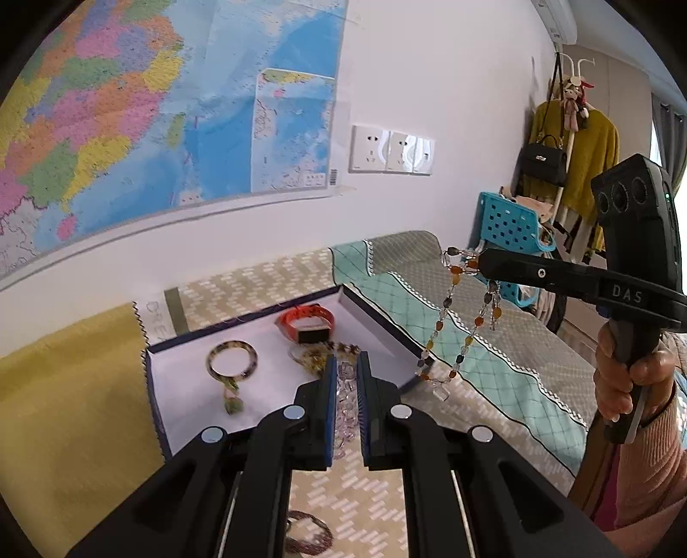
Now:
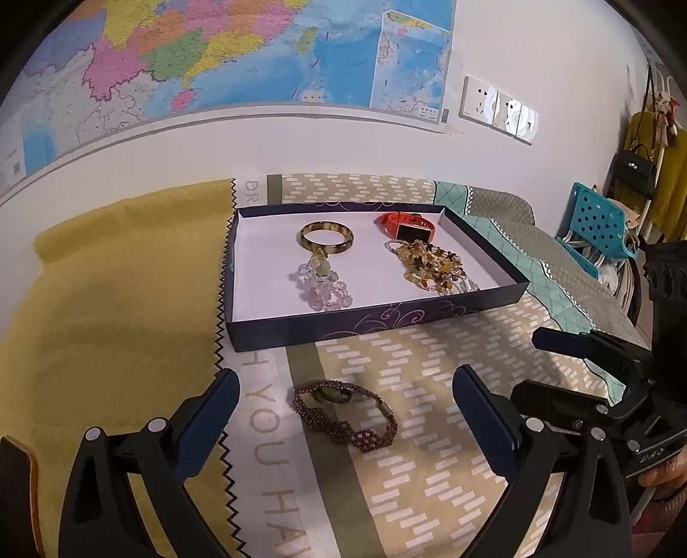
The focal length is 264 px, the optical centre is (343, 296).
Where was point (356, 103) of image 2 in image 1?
[236, 192]
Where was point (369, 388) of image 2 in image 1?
[303, 509]
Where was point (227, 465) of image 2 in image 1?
out of view
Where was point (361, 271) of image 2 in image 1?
[271, 396]
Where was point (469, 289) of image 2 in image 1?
hidden
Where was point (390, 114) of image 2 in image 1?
[274, 194]
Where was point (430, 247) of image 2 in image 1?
[331, 345]
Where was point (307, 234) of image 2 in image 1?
[214, 362]
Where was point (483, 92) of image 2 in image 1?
[374, 139]
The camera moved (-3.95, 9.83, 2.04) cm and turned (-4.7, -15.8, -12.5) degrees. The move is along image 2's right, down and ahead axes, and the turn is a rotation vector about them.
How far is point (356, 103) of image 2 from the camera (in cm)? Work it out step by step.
Same point in image 1: (236, 192)
Lens distortion: too large to triangulate
Depth ≈ 31.9 cm
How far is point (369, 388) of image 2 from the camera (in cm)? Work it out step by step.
Same point in image 1: (303, 509)
Lens distortion: too large to triangulate
Depth ≈ 17.0 cm
